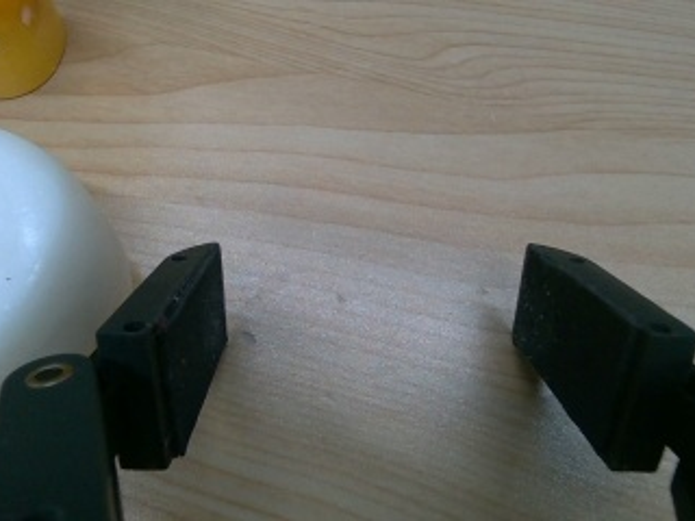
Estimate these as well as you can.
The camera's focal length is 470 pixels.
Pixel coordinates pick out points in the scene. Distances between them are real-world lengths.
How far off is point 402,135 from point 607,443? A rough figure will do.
4 in.

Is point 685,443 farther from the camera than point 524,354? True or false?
False.

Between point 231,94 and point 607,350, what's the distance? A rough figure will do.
5 in.

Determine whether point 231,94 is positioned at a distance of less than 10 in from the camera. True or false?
True.

